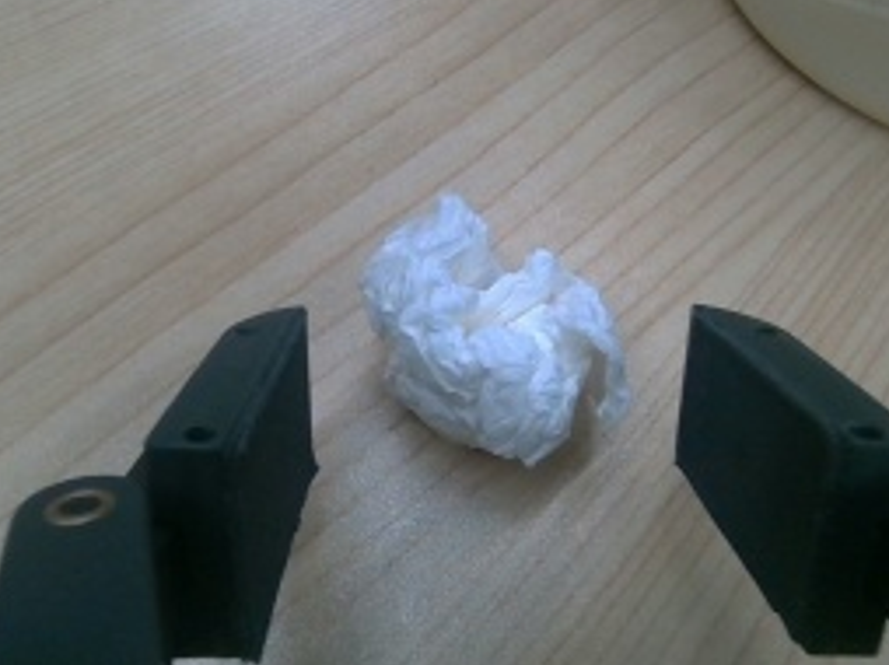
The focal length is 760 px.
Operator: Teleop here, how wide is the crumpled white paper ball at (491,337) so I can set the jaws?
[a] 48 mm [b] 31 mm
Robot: [b]
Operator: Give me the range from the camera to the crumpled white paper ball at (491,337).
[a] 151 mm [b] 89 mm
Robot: [b]
